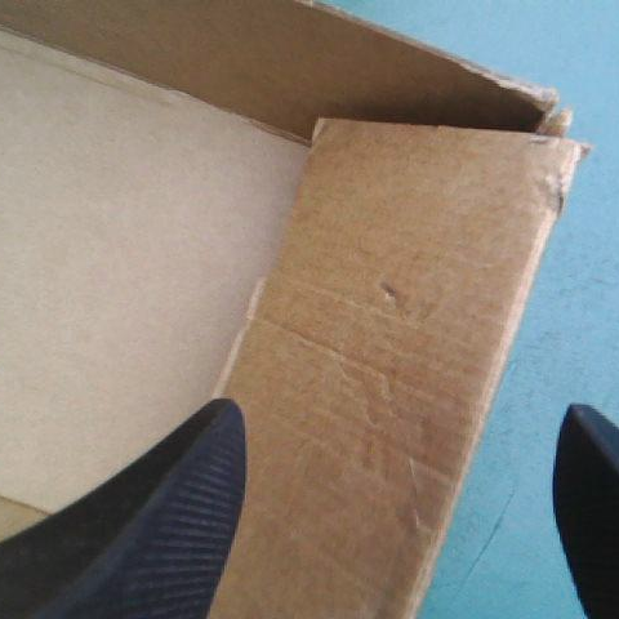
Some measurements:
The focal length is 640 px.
my fingertips and the box at (x=274, y=205), less than 9cm apart? Return a boolean. false
